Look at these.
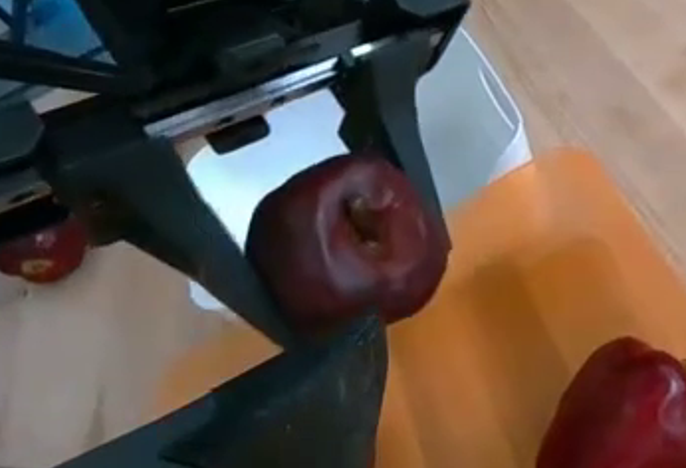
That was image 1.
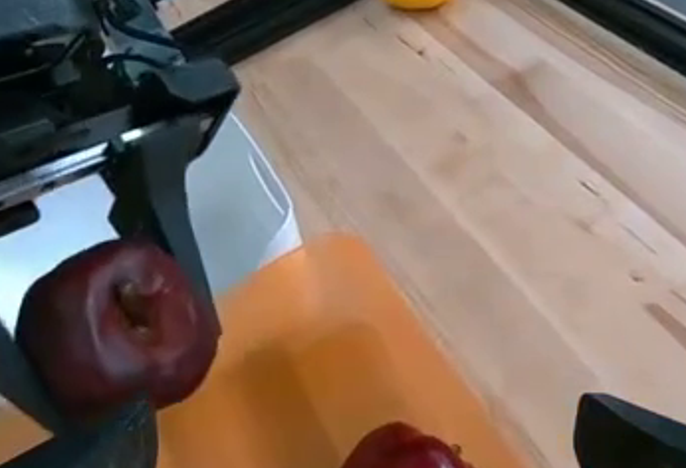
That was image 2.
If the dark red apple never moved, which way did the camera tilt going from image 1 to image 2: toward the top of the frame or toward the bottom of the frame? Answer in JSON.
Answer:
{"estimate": "toward the top of the frame"}
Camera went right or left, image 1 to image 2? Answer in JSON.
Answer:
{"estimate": "right"}
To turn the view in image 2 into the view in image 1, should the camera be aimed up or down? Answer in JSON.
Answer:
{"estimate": "down"}
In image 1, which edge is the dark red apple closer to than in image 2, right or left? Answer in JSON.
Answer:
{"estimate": "right"}
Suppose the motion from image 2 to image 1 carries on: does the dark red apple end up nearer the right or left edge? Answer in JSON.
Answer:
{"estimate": "right"}
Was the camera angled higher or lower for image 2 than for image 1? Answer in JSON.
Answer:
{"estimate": "higher"}
